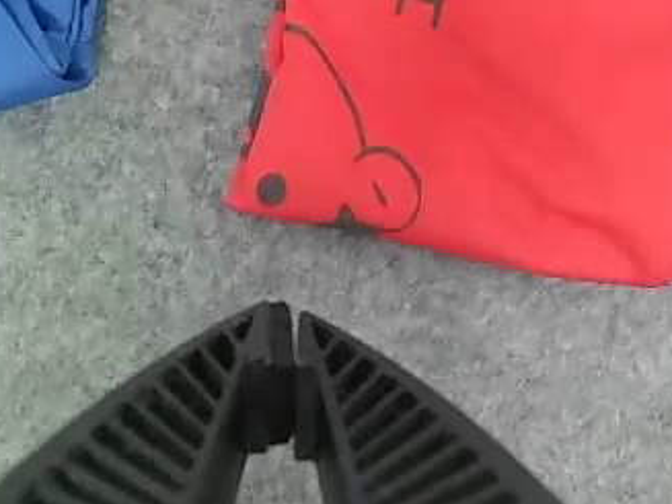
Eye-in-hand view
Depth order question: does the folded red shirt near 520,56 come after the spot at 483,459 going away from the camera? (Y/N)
Y
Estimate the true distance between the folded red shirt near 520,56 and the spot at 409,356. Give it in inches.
Roughly 4.0 in.
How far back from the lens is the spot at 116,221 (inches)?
Depth: 11.1 in.
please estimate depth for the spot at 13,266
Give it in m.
Maybe 0.276 m.
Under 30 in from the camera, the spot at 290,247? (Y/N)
Y
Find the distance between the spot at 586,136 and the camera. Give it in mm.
The camera is 288 mm from the spot at 586,136.
